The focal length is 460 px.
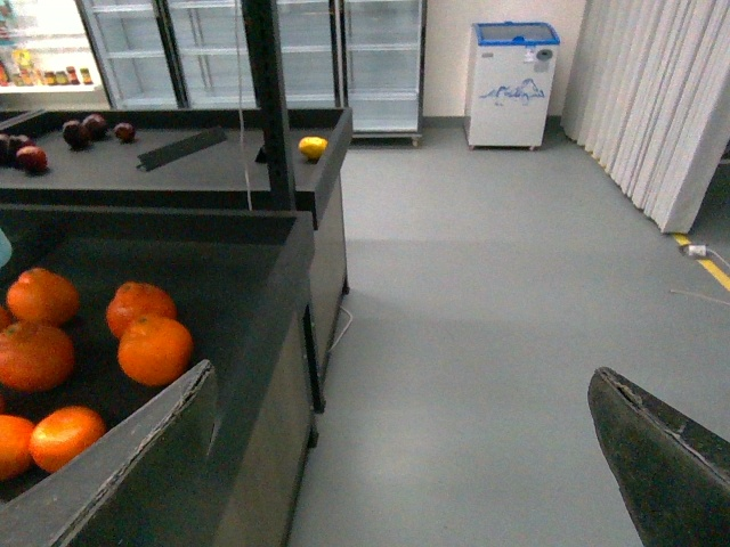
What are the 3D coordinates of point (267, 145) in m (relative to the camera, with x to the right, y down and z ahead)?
(-0.191, -0.261, 0.884)

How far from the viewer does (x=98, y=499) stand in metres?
0.063

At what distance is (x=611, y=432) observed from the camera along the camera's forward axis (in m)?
0.091

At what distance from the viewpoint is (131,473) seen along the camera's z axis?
69 millimetres

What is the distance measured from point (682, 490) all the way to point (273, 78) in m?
0.869

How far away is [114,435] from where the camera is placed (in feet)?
0.238

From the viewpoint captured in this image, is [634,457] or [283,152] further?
[283,152]

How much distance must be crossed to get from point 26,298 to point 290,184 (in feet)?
1.605

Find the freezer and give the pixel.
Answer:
(507,86)

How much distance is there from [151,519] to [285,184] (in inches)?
34.57

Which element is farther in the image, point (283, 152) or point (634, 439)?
point (283, 152)

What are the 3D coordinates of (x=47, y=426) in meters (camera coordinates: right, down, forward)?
(-0.365, 0.170, 0.516)

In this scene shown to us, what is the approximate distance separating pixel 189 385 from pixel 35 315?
0.799 meters

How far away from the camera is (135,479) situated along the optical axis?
0.070 metres

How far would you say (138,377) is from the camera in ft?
2.024

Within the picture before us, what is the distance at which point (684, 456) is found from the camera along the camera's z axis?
0.239 feet

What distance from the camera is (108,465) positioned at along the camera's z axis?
6.8 centimetres
